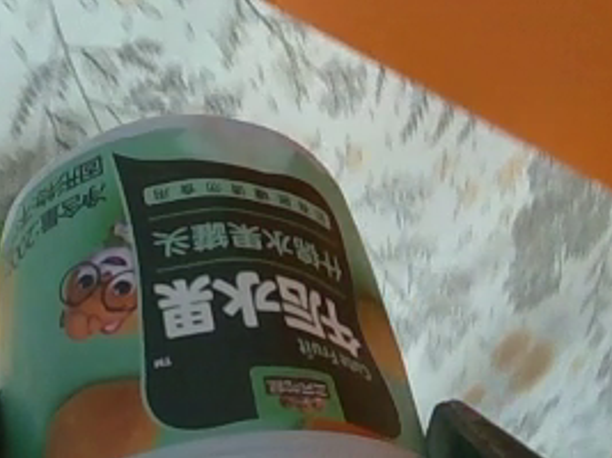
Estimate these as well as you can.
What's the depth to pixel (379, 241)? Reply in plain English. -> Pixel (379, 241) appears at a camera distance of 42.4 cm.
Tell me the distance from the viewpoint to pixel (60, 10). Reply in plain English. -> From the viewpoint of this photo, pixel (60, 10) is 27.4 cm away.
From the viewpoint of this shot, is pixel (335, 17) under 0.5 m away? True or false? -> True.
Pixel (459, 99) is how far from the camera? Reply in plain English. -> The camera sees pixel (459, 99) at a depth of 25.0 cm.
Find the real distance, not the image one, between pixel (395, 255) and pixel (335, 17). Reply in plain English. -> The estimated distance from pixel (335, 17) to pixel (395, 255) is 17.4 cm.
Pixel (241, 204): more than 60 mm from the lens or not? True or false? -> True.
